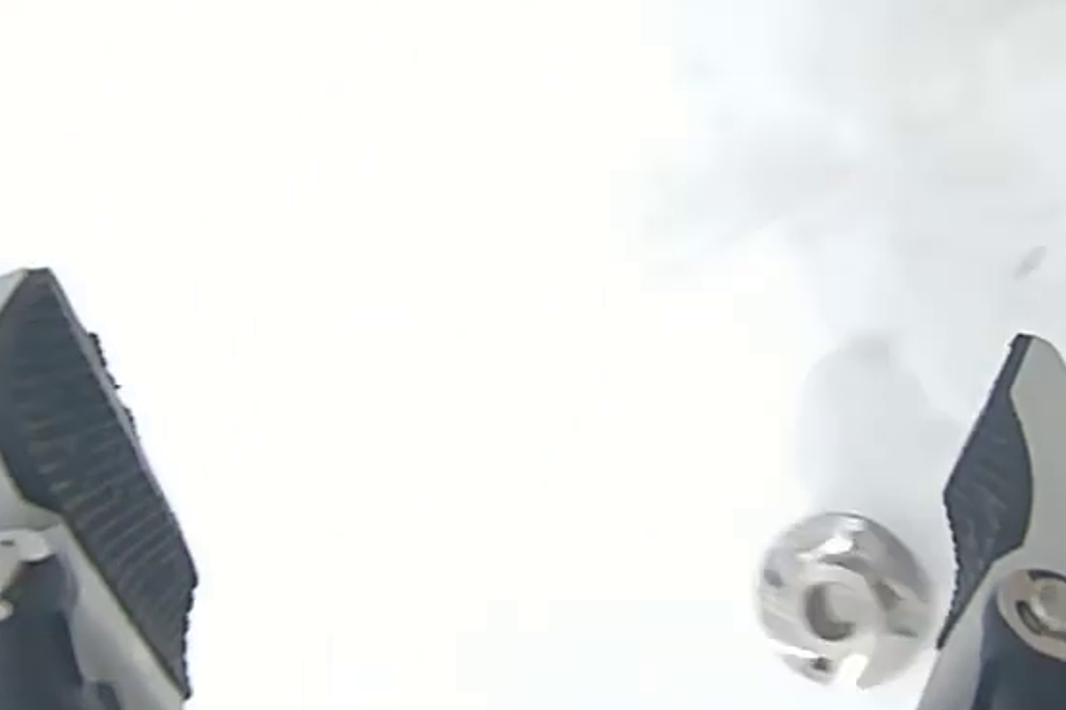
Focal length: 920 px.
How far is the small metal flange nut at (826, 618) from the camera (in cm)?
30.1
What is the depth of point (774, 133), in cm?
33.1
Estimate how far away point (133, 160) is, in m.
0.467
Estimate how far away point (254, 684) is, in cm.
40.6
